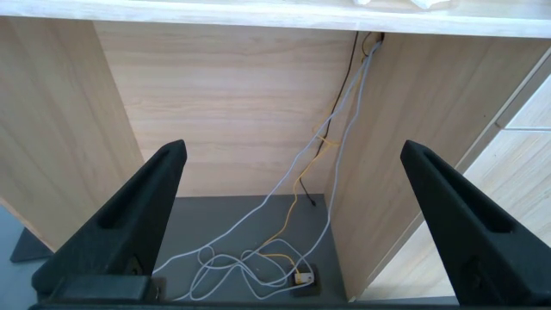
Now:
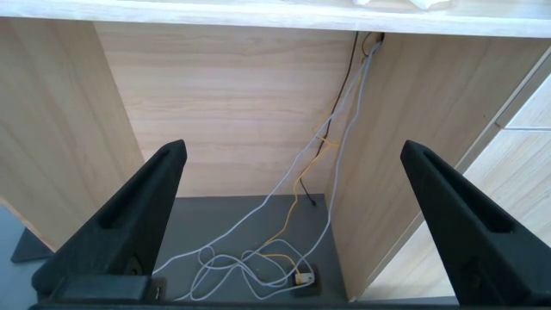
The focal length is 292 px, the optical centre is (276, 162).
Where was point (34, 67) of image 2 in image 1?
[33, 67]
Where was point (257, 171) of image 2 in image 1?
[257, 171]
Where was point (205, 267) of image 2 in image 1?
[204, 267]
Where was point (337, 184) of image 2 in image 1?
[336, 184]
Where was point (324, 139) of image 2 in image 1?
[323, 139]
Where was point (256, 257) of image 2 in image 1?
[255, 256]
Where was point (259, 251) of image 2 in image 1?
[259, 251]
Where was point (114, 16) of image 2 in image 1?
[115, 16]
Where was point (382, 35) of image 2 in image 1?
[382, 35]
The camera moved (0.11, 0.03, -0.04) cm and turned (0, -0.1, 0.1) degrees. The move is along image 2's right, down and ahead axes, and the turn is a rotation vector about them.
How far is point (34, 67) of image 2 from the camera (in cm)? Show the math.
Same point in image 1: (33, 67)
Lens distortion: small
Without the rotation = (33, 67) rotated by (0, 0.1, -0.1) degrees = (34, 68)
Shift in y = 68 - 67 = 1 px, too small to triangulate
Depth by eye ≈ 53.6 cm
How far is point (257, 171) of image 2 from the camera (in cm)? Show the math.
Same point in image 1: (257, 171)
Lens distortion: small
Without the rotation = (257, 171) rotated by (0, 0.1, -0.1) degrees = (258, 171)
Shift in x = 258 - 257 = 1 px, too small to triangulate
Depth by eye ≈ 116.2 cm
